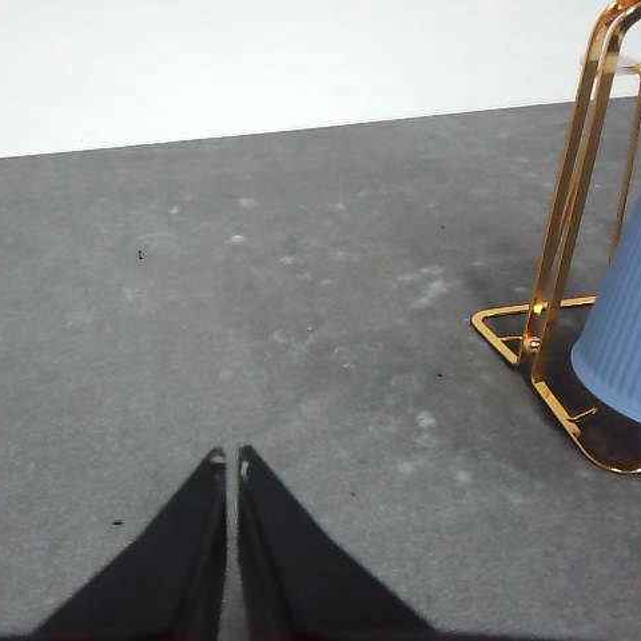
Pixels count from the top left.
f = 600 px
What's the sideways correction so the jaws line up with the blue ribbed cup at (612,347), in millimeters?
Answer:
149 to the right
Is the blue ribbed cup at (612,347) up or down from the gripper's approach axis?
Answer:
down
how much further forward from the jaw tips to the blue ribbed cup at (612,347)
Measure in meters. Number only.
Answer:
0.116
